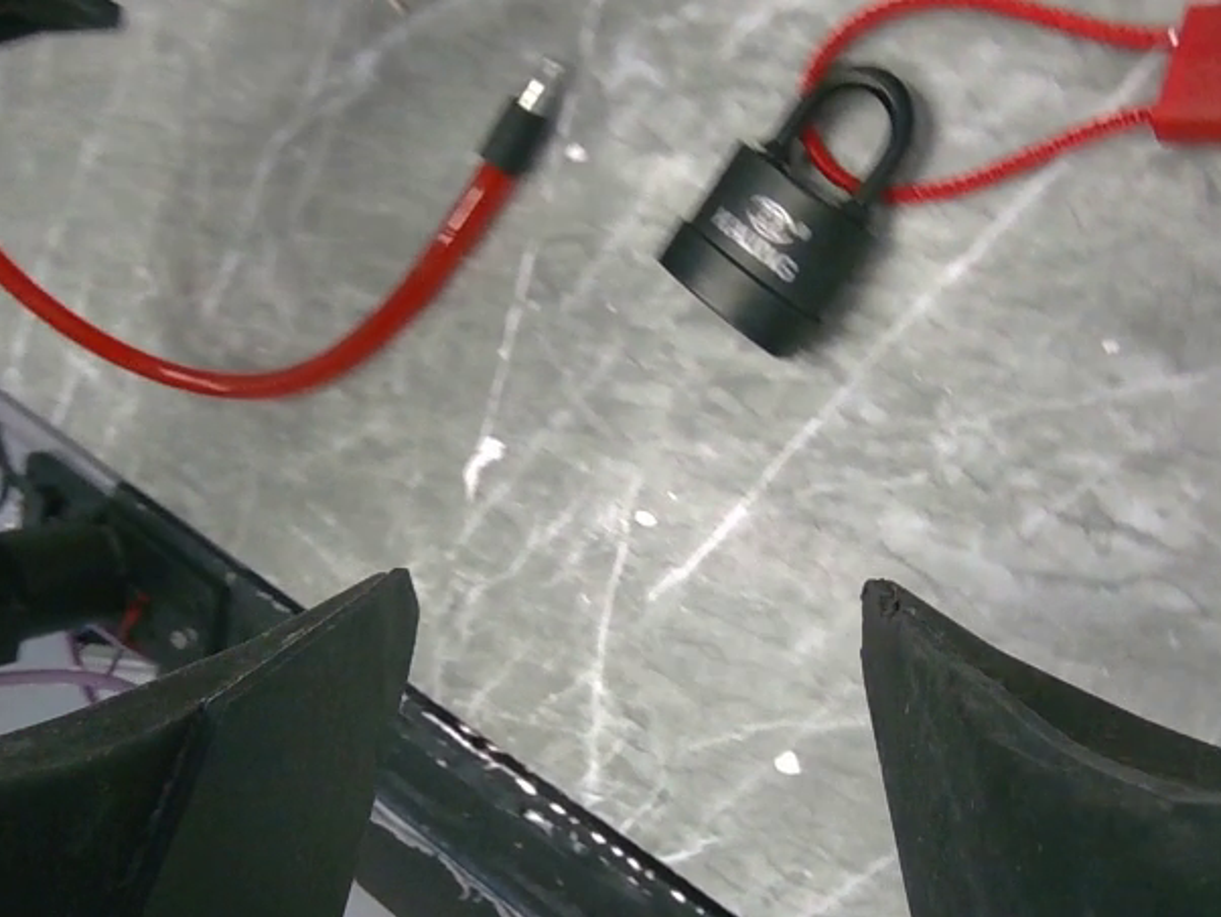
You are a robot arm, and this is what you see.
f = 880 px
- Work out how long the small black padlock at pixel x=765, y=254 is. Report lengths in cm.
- Around 8.8 cm.
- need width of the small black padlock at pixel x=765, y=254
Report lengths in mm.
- Around 52 mm.
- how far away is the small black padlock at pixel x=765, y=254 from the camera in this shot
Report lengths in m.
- Around 0.278 m.
